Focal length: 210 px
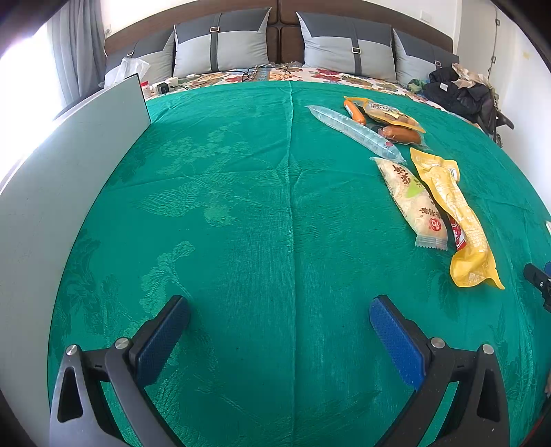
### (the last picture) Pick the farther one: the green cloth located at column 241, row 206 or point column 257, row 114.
point column 257, row 114

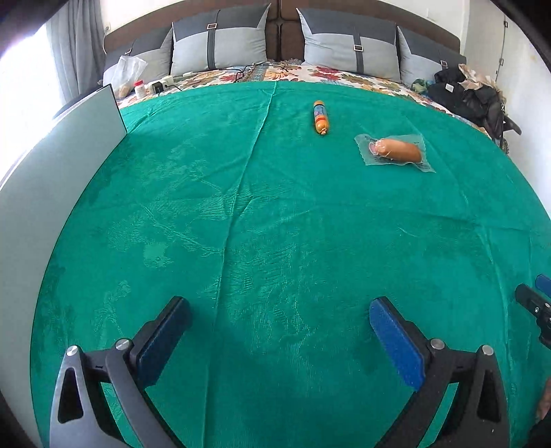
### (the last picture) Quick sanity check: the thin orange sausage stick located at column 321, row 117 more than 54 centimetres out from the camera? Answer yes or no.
no

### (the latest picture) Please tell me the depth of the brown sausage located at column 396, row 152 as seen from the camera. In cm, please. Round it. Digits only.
18

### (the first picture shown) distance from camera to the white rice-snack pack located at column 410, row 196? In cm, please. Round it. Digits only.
15

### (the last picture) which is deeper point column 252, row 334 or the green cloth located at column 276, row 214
green cloth located at column 276, row 214

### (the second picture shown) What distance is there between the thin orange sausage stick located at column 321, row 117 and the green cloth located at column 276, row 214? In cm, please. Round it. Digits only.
15

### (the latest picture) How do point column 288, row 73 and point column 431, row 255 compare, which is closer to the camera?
point column 431, row 255

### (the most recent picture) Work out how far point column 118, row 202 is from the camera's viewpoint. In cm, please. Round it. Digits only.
16

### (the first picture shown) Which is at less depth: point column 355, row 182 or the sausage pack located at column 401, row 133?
point column 355, row 182

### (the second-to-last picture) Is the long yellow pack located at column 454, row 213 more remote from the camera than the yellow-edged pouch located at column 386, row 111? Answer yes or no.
no

